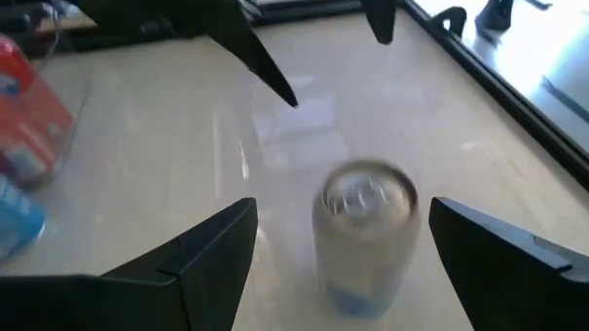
[request] What left-right shift would put the TCP in line with the blurred can at (365,233)? Report lengths in millimeters. Roughly is fine. Just the number. Positive means right.
[reply] +15
[request] in my own camera frame should I move up or down so I'm pointing straight at the blurred can at (365,233)
[reply] down
[request] Still short of the blurred can at (365,233) after the jaws advance 20 millimeters straight ahead?
[reply] yep
